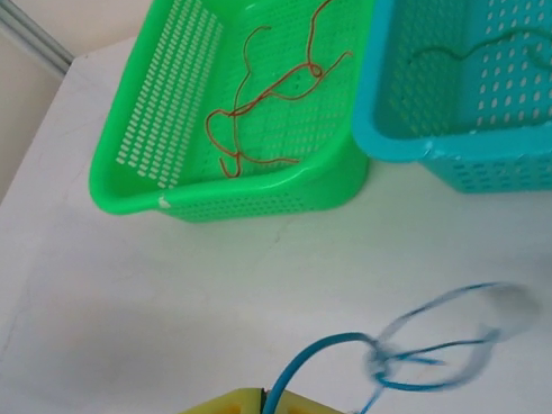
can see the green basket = Yes.
